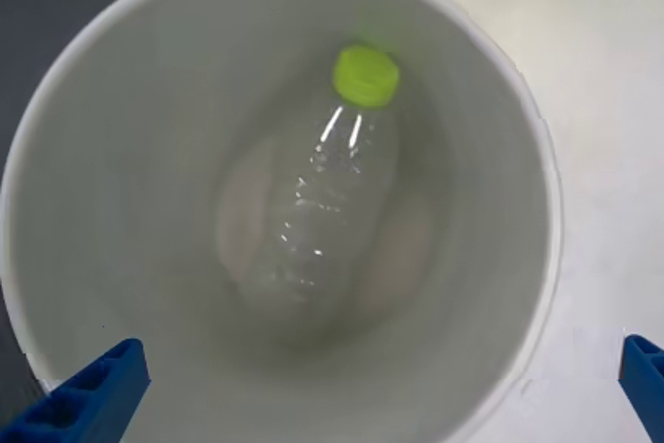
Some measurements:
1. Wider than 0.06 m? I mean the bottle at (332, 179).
Yes
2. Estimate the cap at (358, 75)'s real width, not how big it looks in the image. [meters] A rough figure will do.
Around 0.03 m
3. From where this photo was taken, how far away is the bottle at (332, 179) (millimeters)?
Around 458 mm
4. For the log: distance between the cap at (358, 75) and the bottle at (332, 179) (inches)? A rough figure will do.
Around 6 in
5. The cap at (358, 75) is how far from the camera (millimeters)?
Around 307 mm
